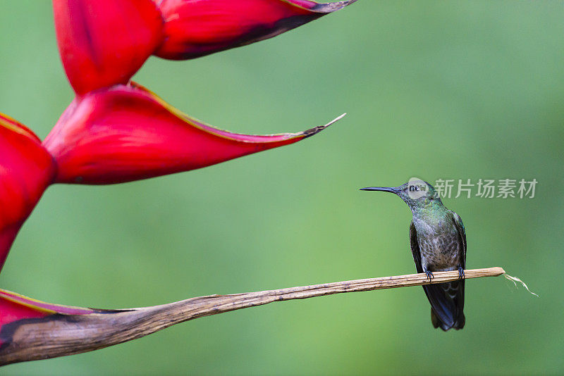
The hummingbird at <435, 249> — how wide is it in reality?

Around 3.0 cm

